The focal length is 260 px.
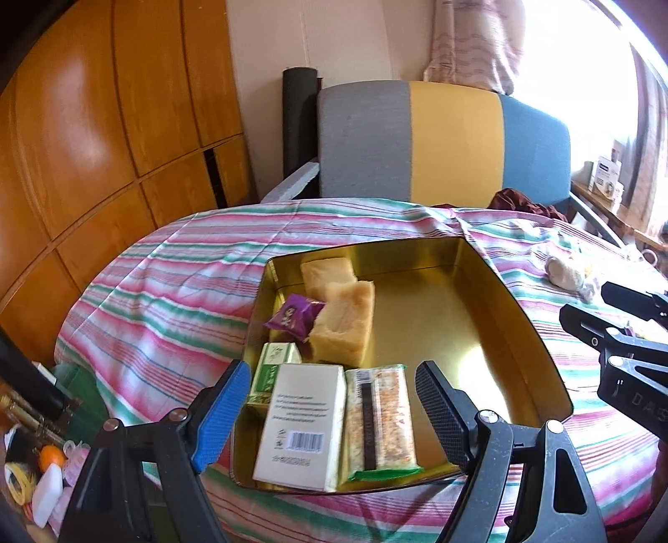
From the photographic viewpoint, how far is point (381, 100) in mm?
781

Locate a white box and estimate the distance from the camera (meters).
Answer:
(301, 426), 0.158 meters

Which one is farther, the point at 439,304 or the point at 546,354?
the point at 439,304

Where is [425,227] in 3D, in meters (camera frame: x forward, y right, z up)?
(0.441, 0.171, 0.120)

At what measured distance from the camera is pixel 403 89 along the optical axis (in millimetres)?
736

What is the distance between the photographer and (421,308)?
30.2cm

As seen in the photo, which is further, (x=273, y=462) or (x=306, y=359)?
(x=306, y=359)

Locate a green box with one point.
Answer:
(274, 368)

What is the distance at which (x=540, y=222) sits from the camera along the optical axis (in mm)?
442

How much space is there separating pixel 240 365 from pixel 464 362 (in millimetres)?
228

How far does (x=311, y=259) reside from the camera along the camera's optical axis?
1.114 ft

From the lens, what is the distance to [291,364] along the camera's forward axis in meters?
0.197

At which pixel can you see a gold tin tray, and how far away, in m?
(480, 334), 0.260 m

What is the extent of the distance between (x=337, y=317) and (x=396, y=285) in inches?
4.86

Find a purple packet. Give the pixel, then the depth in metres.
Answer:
[294,315], 0.276 metres

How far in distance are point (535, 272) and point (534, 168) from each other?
29.88 inches

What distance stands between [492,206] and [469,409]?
0.766 metres

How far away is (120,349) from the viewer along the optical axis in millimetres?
283

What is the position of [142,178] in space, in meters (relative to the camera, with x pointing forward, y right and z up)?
(0.648, -0.659, 0.397)

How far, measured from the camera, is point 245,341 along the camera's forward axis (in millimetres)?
226

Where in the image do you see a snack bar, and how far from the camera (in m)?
(382, 422), 0.179 m

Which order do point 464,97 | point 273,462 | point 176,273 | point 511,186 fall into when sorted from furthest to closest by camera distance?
point 511,186 > point 464,97 > point 176,273 > point 273,462
